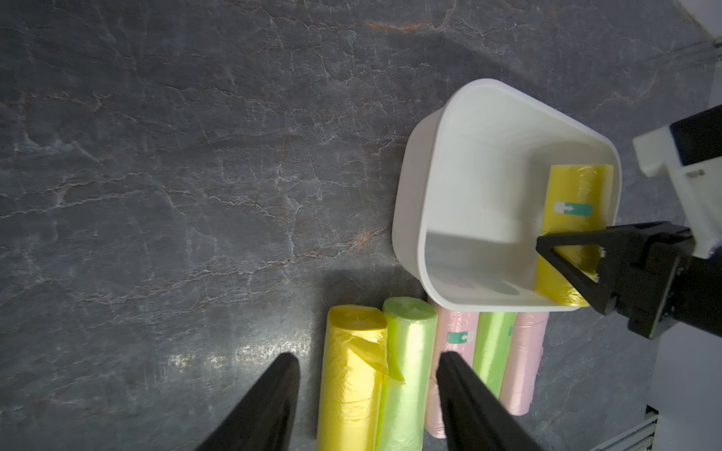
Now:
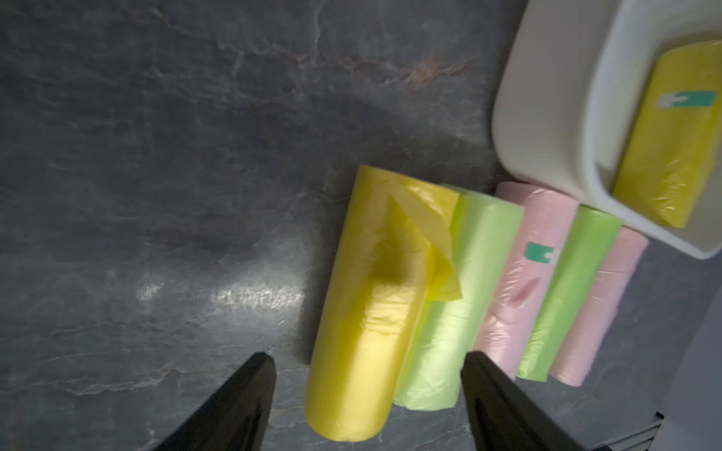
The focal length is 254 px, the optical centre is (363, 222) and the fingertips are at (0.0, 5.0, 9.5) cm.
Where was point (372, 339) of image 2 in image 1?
[349, 424]
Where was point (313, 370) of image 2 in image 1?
[318, 445]
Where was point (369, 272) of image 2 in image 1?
[340, 387]
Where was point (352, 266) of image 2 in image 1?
[330, 383]
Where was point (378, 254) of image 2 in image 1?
[344, 376]
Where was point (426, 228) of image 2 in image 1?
[370, 356]
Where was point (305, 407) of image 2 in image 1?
out of view
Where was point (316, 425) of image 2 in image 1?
out of view
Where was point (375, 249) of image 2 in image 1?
[342, 373]
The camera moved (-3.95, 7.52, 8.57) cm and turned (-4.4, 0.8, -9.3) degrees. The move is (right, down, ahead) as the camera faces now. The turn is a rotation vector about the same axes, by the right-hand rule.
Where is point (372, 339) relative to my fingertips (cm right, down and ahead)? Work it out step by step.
Same point in image 1: (349, 424)
Lens distortion: small
Without the rotation = (349, 424) rotated by (4.4, -0.8, 9.3) degrees = (317, 389)
Disparity in x = 317 - 372 = -55 px
Pixels from centre = 317 - 363 = -46 px
Depth = (focal length * move right - pixels from centre * move ahead) / disparity = (254 * (-3.95) - (-46) * 8.57) / (-55) = (-1003.3 - (-394.22)) / (-55) = -609.08 / (-55) = 11.1 cm
Right of the camera ≈ 0.4 cm
Down from the camera ≈ 4.7 cm
Offset = (right, down, depth) - fingertips = (0.4, 4.7, 11.1) - (0.0, 5.0, 9.5) = (0.4, -0.3, 1.6) cm
Between the fingers? maybe
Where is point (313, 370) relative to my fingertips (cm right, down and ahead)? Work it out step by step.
Same point in image 1: (318, 445)
Lens distortion: small, but non-square pixels can throw off triangulation
Depth ≈ 13.2 cm
Right of the camera ≈ -2.6 cm
Down from the camera ≈ 7.2 cm
Offset = (right, down, depth) - fingertips = (-2.6, 7.2, 13.2) - (0.0, 5.0, 9.5) = (-2.6, 2.2, 3.7) cm
Between the fingers? no
